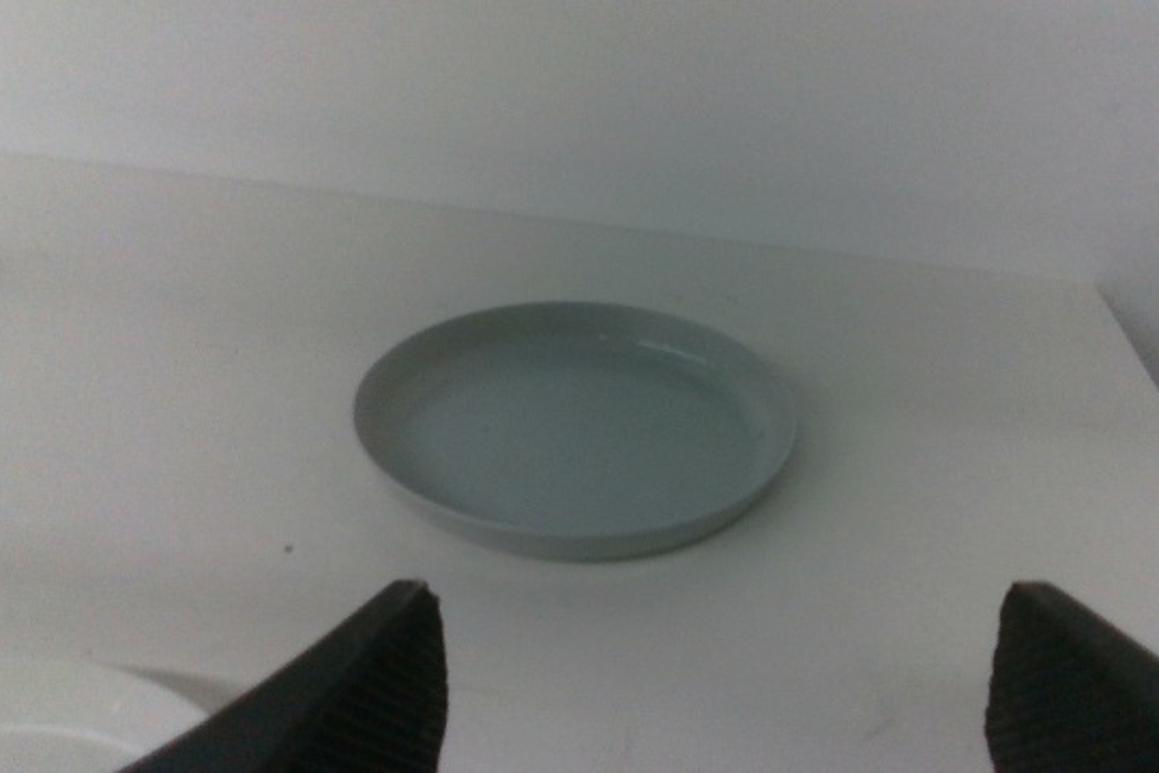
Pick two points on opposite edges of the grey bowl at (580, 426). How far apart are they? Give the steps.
Real span: about 19.1 cm
Edges: (357, 431), (795, 431)
Span in pixels = 795 - 357 = 438 px
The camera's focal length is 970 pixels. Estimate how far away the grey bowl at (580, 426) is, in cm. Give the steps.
Depth = focal length * real span / span in pixels = 970 * 19.1 / 438 = 42.3 cm
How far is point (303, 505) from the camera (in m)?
0.375
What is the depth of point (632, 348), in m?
0.504
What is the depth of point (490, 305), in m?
0.536
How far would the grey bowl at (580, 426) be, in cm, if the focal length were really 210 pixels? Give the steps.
Depth = focal length * real span / span in pixels = 210 * 19.1 / 438 = 9.2 cm
